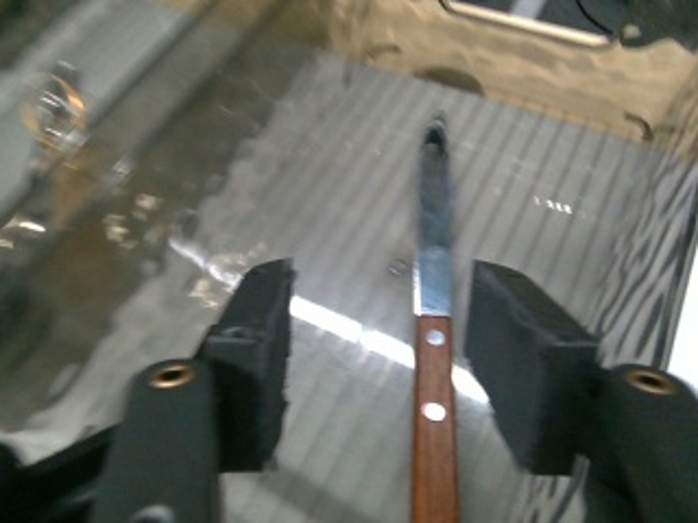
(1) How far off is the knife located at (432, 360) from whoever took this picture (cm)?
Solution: 17.3 cm
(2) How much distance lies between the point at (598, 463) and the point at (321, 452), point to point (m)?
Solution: 0.120 m
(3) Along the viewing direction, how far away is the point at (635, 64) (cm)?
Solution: 21.2 cm
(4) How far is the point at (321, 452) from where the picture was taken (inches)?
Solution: 6.8 in
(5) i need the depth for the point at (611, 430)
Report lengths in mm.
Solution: 64 mm
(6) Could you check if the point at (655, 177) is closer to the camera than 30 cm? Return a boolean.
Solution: True
